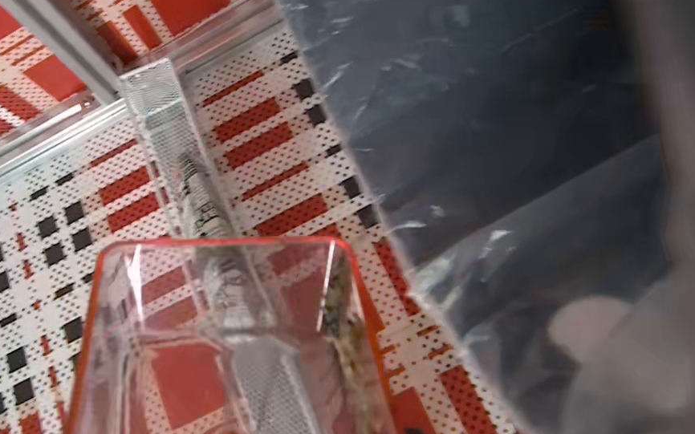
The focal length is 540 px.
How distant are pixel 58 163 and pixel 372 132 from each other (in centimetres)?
45.1

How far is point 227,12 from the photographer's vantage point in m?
0.551

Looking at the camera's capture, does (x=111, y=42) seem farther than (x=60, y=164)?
No

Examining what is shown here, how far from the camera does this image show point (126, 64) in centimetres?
53.8

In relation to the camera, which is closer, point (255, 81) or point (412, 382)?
point (412, 382)

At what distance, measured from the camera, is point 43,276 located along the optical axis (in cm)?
52.5

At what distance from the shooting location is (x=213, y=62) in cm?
56.1

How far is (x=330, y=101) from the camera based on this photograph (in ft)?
0.821

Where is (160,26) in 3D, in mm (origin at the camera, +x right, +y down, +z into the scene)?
(-193, -186, 521)

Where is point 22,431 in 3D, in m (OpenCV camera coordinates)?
(-0.322, 0.200, 0.495)

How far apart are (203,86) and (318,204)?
0.174 metres

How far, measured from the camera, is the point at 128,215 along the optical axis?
535 millimetres

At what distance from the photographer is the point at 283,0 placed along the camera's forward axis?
24.1cm

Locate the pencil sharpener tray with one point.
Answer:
[203, 364]

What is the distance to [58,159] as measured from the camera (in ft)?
1.810

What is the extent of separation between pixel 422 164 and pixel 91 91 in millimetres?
403

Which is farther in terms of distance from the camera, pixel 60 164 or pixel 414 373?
pixel 60 164
